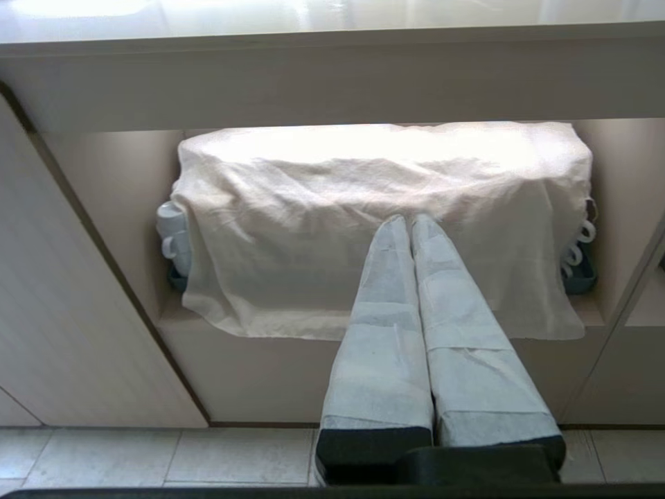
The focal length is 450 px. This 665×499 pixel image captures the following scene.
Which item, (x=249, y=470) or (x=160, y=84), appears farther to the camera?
(x=249, y=470)

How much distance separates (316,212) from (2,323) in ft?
1.957

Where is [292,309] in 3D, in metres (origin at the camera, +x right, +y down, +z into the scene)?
(-0.070, 0.109, 0.829)

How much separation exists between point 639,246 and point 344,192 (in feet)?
1.548

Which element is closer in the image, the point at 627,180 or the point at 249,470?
the point at 627,180

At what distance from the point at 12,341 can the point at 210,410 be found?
412 millimetres

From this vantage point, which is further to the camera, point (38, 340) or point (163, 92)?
point (38, 340)

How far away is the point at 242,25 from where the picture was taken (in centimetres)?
49.3

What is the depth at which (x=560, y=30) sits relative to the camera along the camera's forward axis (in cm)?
42.8

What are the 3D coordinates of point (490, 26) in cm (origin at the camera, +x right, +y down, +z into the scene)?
(15.7, -22.1, 43.5)

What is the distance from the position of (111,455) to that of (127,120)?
885 millimetres

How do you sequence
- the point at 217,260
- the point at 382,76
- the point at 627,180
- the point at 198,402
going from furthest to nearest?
1. the point at 198,402
2. the point at 217,260
3. the point at 627,180
4. the point at 382,76

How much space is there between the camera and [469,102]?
19.33 inches

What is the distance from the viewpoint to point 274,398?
998 mm

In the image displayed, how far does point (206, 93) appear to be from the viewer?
519 mm

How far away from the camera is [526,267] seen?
730 millimetres

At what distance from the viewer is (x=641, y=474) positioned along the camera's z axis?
0.917 metres

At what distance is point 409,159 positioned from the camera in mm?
797

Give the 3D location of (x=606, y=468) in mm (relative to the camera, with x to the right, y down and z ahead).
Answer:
(611, 488, 940)

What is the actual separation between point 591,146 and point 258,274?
64.4cm

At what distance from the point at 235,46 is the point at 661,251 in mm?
634

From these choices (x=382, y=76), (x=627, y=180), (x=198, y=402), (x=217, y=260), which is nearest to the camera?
(x=382, y=76)

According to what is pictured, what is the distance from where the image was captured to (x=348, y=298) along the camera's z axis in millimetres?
800
